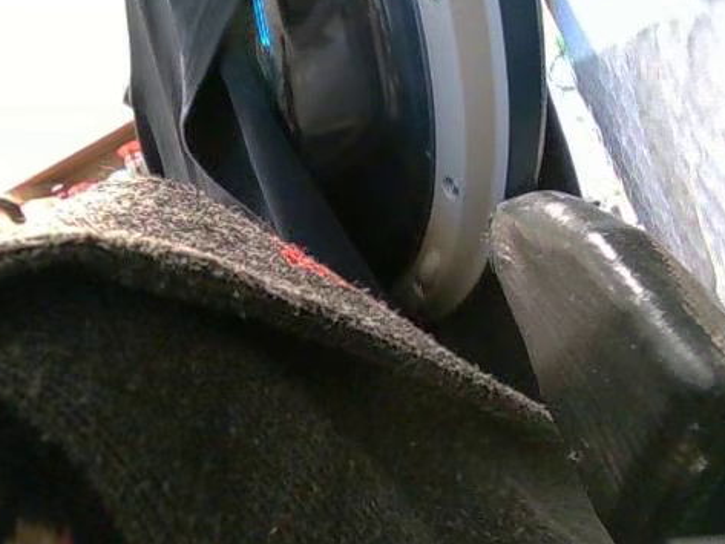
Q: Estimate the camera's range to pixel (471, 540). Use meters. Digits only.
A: 0.086
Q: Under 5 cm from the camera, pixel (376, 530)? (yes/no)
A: No.
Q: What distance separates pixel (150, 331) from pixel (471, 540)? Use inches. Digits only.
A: 2.0
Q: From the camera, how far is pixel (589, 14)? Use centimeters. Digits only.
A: 22.2
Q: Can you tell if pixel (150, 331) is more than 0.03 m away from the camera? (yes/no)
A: Yes.
